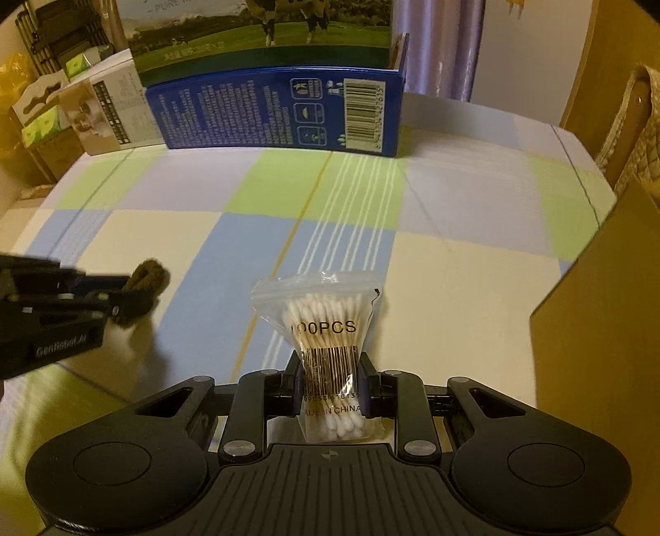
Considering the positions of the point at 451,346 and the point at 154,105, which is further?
the point at 154,105

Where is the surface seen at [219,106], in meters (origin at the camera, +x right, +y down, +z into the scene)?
(-0.111, -0.182, 0.263)

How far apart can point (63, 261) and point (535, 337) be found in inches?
16.72

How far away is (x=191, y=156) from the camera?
0.31 metres

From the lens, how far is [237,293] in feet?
0.67

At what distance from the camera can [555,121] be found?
35.8 cm

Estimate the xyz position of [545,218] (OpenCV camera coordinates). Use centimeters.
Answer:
(20.1, -6.2, 23.1)

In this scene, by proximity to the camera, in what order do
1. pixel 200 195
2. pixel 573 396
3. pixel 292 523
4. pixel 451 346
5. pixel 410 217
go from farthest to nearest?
pixel 200 195
pixel 410 217
pixel 451 346
pixel 573 396
pixel 292 523

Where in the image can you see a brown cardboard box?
(598,309)

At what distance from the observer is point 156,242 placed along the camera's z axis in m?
0.24

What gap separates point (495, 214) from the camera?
234 mm

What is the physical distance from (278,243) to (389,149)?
14.3cm

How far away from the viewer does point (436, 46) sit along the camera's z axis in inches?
33.18

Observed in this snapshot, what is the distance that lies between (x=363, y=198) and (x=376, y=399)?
0.19 metres

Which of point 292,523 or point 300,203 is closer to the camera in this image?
point 292,523

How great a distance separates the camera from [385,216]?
236 mm

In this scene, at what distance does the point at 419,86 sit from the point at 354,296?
1234 millimetres

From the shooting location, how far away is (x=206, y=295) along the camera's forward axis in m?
0.21
